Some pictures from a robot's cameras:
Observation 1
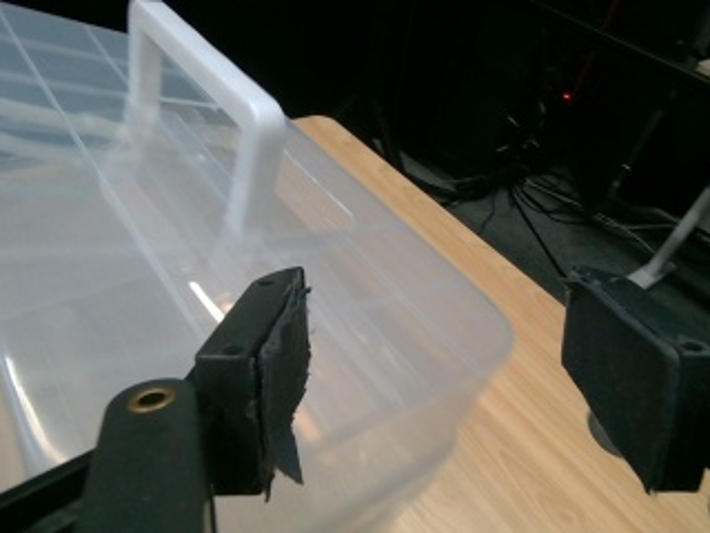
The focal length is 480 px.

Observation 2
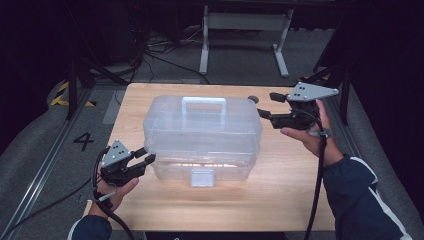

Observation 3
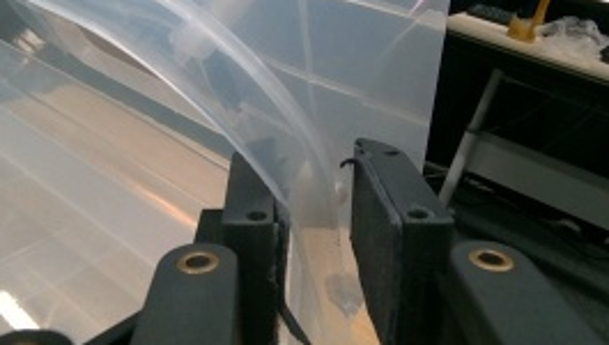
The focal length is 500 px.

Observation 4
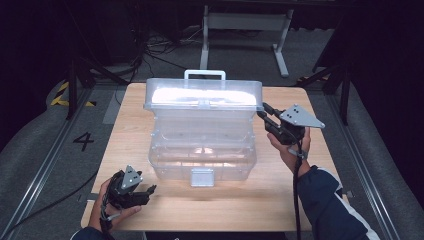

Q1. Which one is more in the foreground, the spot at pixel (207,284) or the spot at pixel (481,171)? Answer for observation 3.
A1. the spot at pixel (207,284)

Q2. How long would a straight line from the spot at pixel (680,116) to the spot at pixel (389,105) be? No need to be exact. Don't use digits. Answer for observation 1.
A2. one hundred four centimetres

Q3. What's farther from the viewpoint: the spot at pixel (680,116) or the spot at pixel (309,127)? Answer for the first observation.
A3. the spot at pixel (680,116)

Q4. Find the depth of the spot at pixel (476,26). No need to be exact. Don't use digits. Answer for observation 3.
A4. one hundred sixteen centimetres

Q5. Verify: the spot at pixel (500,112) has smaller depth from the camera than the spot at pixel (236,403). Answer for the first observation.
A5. no

